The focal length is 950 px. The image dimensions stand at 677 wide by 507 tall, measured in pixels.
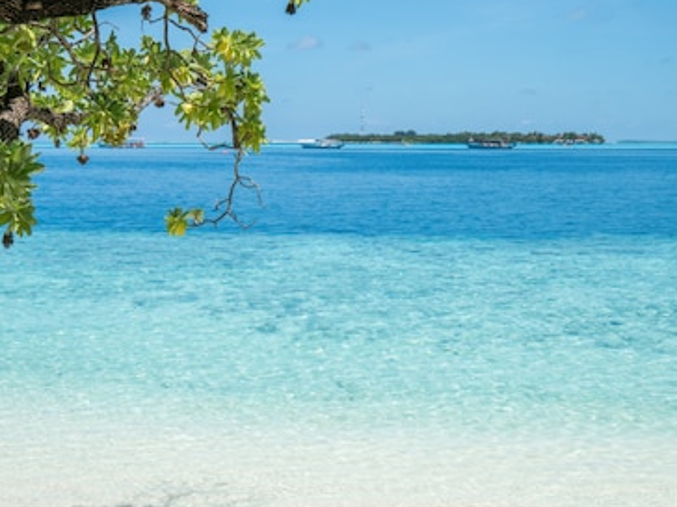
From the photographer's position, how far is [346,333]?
10789 mm

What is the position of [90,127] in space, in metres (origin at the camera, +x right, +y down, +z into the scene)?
(-0.92, -0.47, 3.50)

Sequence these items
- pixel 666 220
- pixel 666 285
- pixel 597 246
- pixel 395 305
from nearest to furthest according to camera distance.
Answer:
pixel 395 305 < pixel 666 285 < pixel 597 246 < pixel 666 220

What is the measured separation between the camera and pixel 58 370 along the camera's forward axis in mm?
8978

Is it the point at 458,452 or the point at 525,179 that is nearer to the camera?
the point at 458,452

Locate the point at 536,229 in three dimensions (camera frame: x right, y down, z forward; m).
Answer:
(5.41, -0.66, 26.16)

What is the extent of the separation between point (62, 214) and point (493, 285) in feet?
66.2

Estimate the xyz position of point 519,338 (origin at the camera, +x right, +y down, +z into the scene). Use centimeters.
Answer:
(202, 95, 1068)

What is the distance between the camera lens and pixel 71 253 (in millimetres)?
19197

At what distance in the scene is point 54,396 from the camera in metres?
8.04

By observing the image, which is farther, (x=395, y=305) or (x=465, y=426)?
(x=395, y=305)

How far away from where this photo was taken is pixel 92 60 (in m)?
3.32

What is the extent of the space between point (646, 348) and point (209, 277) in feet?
24.3

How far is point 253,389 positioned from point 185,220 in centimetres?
529

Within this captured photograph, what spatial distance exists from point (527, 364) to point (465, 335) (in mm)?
1487

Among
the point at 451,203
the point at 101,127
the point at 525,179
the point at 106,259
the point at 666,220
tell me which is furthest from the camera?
the point at 525,179

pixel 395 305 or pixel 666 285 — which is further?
pixel 666 285

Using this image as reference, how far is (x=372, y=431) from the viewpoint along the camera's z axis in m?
7.16

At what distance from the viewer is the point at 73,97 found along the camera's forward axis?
3.39 meters

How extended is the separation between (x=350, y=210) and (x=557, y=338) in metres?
22.7

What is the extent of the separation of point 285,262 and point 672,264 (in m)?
7.28

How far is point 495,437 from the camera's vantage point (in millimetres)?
7061

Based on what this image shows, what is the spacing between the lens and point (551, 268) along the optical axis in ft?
56.6
